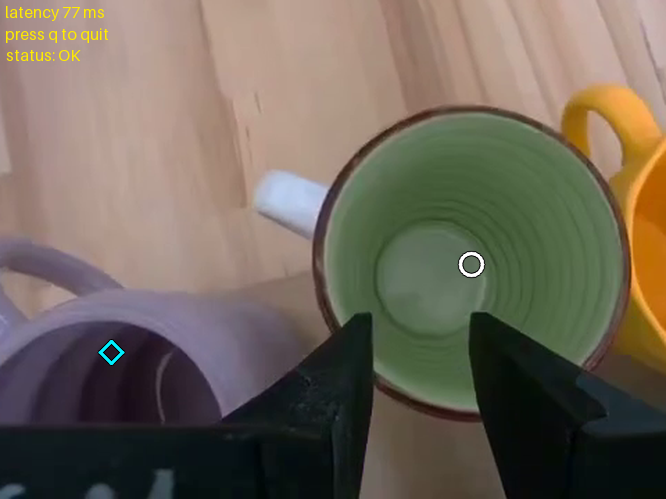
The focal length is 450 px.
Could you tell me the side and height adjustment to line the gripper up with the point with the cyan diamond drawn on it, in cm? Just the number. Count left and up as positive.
[10.8, -3.4]
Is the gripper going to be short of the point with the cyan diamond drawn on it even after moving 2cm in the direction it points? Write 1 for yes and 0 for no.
1
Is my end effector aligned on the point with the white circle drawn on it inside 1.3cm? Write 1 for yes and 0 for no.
0
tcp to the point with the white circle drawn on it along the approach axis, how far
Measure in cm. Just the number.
7.4
